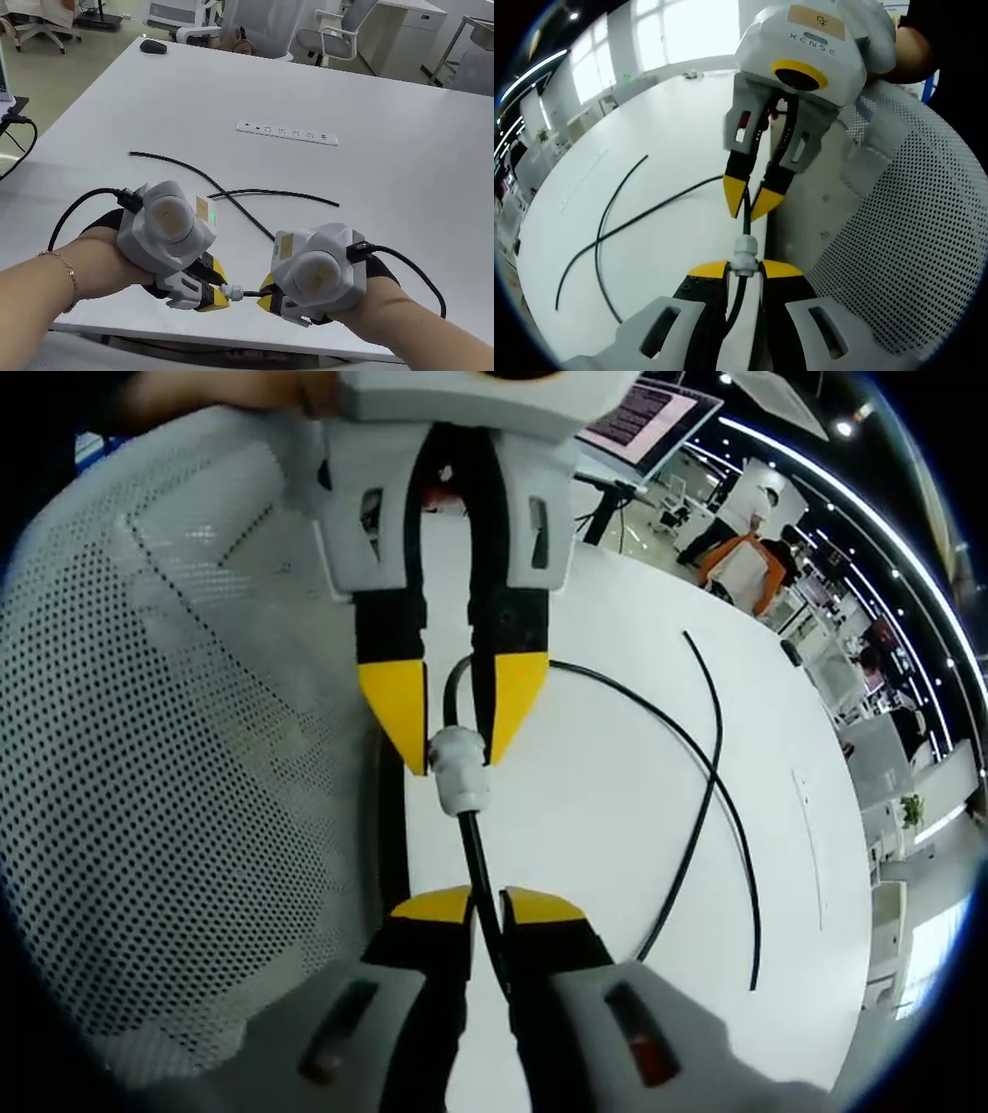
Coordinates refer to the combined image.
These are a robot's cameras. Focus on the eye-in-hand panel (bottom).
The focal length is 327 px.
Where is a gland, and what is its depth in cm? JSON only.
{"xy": [458, 767], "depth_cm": 10.9}
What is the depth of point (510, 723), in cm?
11.4
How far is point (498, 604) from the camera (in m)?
0.097
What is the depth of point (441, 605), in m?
0.291
